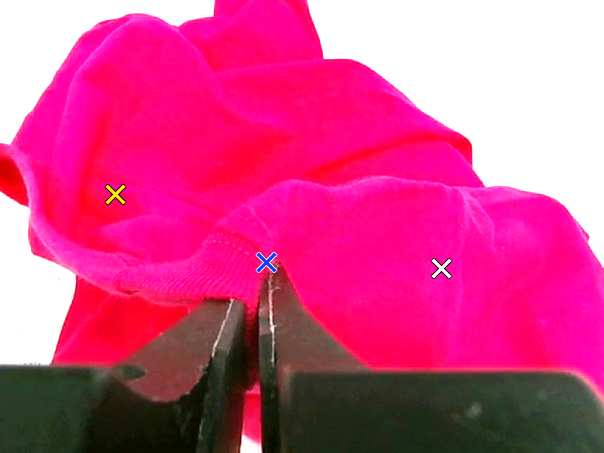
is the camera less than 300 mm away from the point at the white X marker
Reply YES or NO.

YES

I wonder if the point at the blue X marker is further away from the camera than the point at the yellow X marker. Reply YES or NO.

NO

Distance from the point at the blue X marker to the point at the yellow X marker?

Around 153 mm, point to point.

